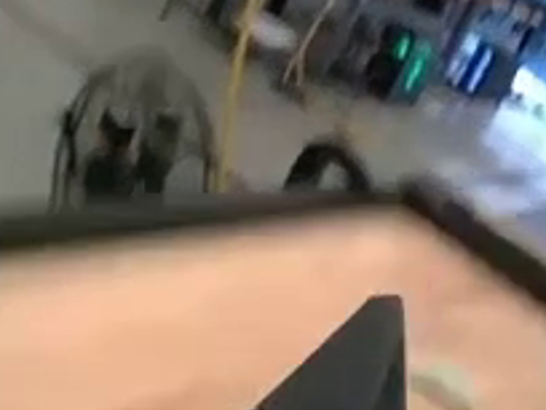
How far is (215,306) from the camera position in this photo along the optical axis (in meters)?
0.51

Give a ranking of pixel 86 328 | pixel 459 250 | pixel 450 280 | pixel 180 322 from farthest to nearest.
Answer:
pixel 459 250 > pixel 450 280 > pixel 180 322 > pixel 86 328

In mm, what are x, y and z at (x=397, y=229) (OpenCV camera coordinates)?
(113, 21, 772)

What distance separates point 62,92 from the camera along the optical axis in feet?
9.97

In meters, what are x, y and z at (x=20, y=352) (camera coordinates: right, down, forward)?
(-0.108, 0.064, 0.400)

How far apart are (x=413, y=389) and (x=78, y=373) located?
0.21m

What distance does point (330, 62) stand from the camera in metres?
4.63

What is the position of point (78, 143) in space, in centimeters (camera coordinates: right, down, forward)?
(-42.7, -14.1, 203.0)

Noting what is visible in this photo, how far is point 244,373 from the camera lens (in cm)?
45.9

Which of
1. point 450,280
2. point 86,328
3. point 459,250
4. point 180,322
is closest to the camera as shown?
point 86,328

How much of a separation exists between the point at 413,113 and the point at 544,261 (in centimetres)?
371.1

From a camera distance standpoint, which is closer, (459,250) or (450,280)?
(450,280)

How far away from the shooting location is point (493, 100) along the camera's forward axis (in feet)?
16.53

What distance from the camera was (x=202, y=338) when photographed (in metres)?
0.47

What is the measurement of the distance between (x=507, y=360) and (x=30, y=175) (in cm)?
195.4

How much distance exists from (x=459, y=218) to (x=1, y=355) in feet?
1.69

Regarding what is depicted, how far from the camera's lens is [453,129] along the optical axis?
4424mm

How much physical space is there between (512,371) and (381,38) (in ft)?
13.76

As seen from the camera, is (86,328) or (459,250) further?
(459,250)

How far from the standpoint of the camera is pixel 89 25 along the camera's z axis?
3.83 m

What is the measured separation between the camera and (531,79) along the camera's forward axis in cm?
490.8

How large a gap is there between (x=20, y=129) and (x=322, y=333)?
7.373 feet

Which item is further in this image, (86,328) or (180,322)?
(180,322)
